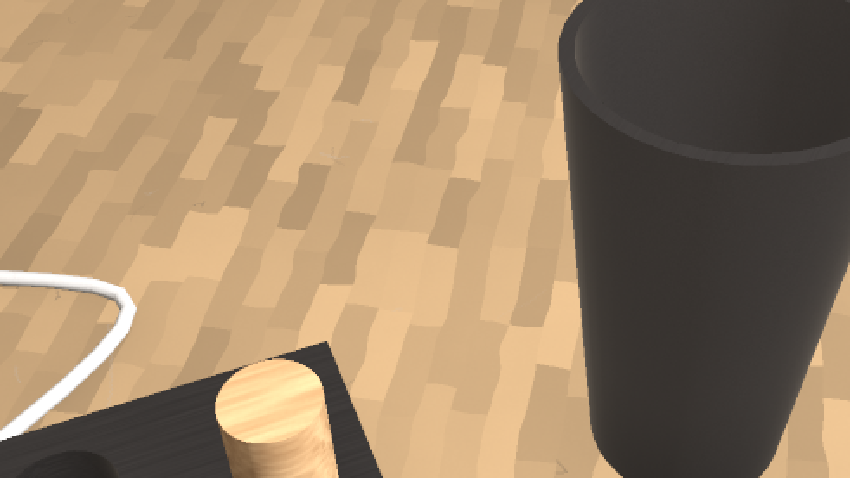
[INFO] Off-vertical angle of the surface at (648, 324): 5 degrees
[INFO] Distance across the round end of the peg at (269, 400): 2cm
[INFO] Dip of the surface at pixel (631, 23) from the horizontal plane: 85 degrees
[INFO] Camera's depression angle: 43 degrees
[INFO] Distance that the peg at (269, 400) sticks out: 3cm
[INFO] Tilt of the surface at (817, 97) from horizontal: 85 degrees
